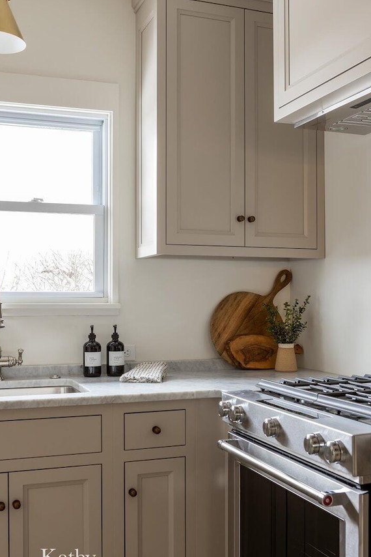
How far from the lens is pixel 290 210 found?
2618 mm

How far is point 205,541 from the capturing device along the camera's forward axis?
82.2 inches

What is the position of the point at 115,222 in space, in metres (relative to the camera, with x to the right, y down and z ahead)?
(-0.32, -0.25, 2.68)

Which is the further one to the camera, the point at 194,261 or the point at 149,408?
the point at 194,261

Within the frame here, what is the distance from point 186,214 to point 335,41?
0.91m

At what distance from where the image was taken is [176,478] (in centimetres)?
208

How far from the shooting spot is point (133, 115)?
2.74m

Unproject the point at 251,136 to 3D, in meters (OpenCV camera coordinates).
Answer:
(0.29, -0.61, 2.56)

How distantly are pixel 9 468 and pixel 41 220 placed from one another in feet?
3.78

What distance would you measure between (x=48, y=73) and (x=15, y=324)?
111 centimetres

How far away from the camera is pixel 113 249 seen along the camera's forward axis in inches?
105

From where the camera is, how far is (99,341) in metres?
2.64

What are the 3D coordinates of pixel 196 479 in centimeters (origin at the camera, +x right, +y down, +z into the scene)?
(4, 72, 210)

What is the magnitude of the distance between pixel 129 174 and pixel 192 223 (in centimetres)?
47

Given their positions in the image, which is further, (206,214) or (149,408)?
(206,214)

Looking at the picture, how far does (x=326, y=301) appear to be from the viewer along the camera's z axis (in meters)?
2.60

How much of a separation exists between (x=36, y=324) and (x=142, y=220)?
0.65 metres

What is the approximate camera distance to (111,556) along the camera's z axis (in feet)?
6.53

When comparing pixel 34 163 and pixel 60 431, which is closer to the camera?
pixel 60 431

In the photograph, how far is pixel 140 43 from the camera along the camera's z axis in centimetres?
269

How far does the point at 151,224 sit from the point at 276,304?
0.82 meters
